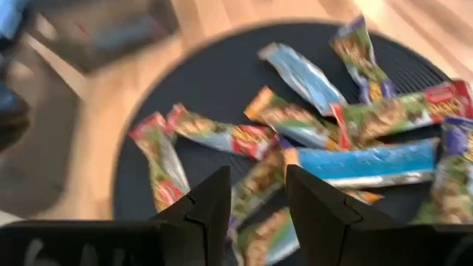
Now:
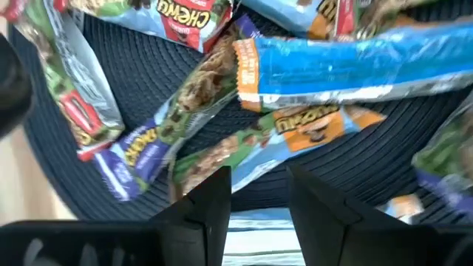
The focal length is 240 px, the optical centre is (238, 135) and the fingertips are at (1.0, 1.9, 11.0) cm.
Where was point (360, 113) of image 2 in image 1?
[364, 193]
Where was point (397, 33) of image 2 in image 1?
[376, 147]
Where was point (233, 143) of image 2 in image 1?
[284, 215]
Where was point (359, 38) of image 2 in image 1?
[355, 150]
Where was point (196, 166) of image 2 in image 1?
[256, 232]
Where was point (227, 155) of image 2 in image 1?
[278, 223]
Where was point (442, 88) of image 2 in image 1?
[412, 180]
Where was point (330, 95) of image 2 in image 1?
[344, 181]
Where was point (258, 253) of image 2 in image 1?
out of view
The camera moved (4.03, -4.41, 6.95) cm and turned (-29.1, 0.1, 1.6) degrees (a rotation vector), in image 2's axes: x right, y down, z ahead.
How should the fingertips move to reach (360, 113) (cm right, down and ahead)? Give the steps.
Match in image 1: (364, 193)
Lens distortion: small
Without the rotation = (364, 193) rotated by (29.1, -0.1, -1.6) degrees = (365, 65)
Parallax in y = 65 − 113 = -48 px
Pixels from centre = 65 − 135 = -70 px
Depth = (focal length × move down − pixels from centre × move ahead) / parallax = (240 × (-4.41) − (-70) × 6.95) / (-48) = (-1058.4 − (-486.5)) / (-48) = -571.9 / (-48) = 11.9 cm
Right of the camera = (x − centre x) × depth / focal length = (360 − 238) × 11.9 / 240 = 6.0 cm
Down from the camera = (y − centre y) × depth / focal length = (113 − 135) × 11.9 / 240 = -1.1 cm
Offset = (right, down, depth) − fingertips = (6.0, -1.1, 11.9) − (1.0, 1.9, 11.0) = (5.0, -3.0, 0.9) cm
Would the fingertips close on that exact spot? no
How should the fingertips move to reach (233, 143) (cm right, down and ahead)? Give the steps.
Match in image 1: (284, 215)
Lens distortion: small
Without the rotation = (284, 215) rotated by (29.1, -0.1, -1.6) degrees = (282, 89)
Parallax in y = 89 − 143 = -54 px
Pixels from centre = 89 − 135 = -46 px
Depth = (focal length × move down − pixels from centre × move ahead) / parallax = (240 × (-4.41) − (-46) × 6.95) / (-54) = (-1058.4 − (-319.7)) / (-54) = -738.7 / (-54) = 13.7 cm
Right of the camera = (x − centre x) × depth / focal length = (233 − 238) × 13.7 / 240 = -0.3 cm
Down from the camera = (y − centre y) × depth / focal length = (143 − 135) × 13.7 / 240 = 0.5 cm
Offset = (right, down, depth) − fingertips = (-0.3, 0.5, 13.7) − (1.0, 1.9, 11.0) = (-1.3, -1.4, 2.7) cm
Would the fingertips close on that exact spot? no
